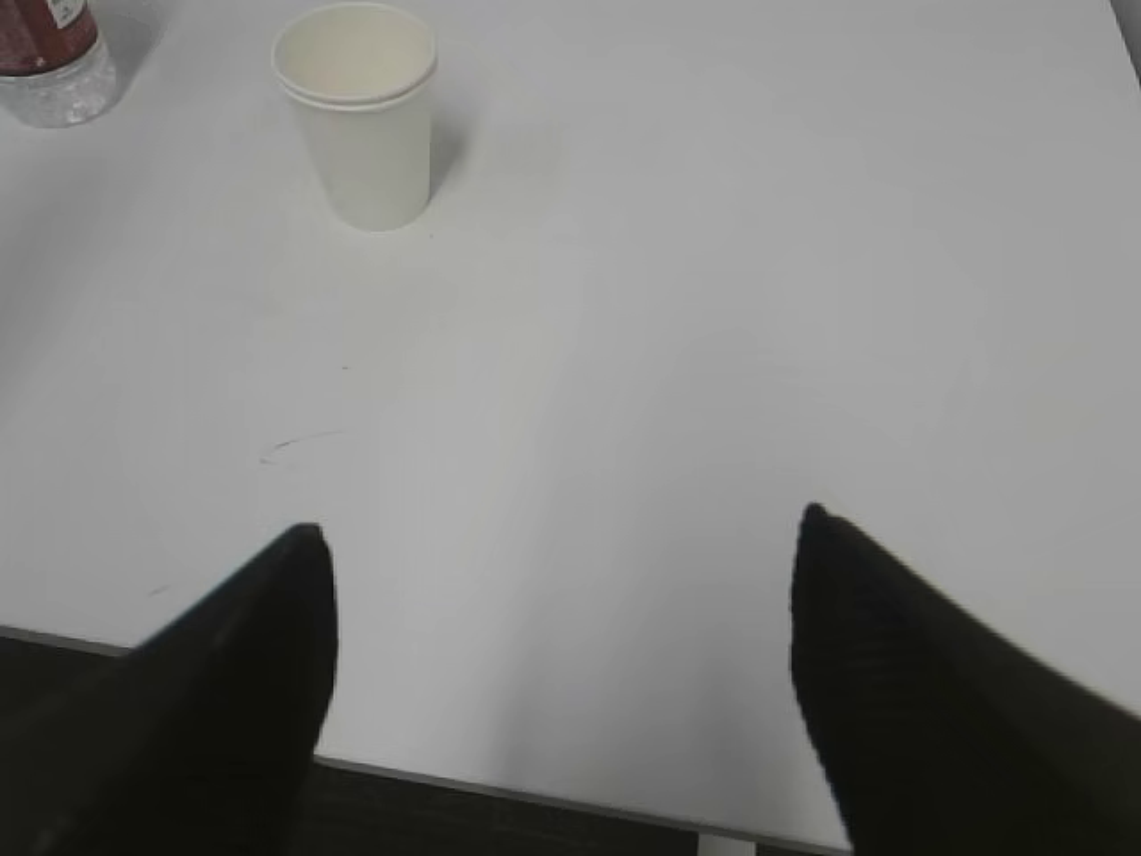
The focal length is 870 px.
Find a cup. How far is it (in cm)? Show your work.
Position in the image: (353, 63)
Opposite edges: (296, 116), (430, 116)
Apparent size = 430 − 296 = 134 px
Physical size ≈ 5.9 cm
Distance = focal length × physical size ÷ apparent size = 870 × 5.9 ÷ 134 = 38.3 cm
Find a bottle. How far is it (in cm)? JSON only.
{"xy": [57, 70], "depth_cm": 46.2}
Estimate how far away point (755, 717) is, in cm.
33.9
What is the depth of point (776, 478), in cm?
39.7
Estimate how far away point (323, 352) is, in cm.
42.2
